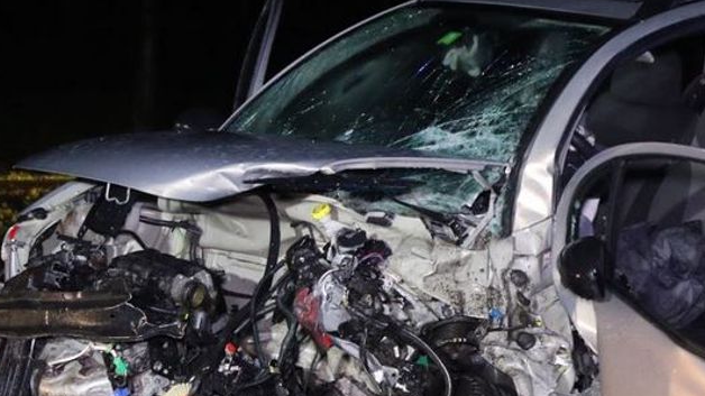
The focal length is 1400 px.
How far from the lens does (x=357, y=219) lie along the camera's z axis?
4651mm

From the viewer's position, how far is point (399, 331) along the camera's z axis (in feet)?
14.4

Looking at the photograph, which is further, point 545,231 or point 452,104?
point 452,104

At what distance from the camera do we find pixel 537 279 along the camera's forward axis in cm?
443

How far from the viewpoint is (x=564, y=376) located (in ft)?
14.4

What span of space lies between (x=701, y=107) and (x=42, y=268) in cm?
278

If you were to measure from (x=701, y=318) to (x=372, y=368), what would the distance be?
118 cm

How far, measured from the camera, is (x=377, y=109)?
548 centimetres

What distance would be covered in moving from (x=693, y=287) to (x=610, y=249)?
0.50 metres

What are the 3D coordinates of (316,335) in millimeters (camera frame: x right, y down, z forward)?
(-118, 445, 4520)

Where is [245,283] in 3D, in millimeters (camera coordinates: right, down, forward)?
(-386, 308, 5076)

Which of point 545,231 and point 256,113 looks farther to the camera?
point 256,113

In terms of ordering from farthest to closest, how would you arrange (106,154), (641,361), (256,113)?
(256,113)
(106,154)
(641,361)

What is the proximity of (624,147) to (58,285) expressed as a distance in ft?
6.34

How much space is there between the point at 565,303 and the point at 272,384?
0.98 m

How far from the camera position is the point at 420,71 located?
18.2ft

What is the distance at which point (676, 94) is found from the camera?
5.50 metres

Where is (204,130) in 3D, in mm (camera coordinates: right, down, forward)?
(-561, -256, 5391)

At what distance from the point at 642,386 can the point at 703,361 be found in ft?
0.68

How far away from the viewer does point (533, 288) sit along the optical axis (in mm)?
4425

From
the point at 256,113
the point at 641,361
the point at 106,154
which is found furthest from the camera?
the point at 256,113

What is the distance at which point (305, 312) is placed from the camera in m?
4.52
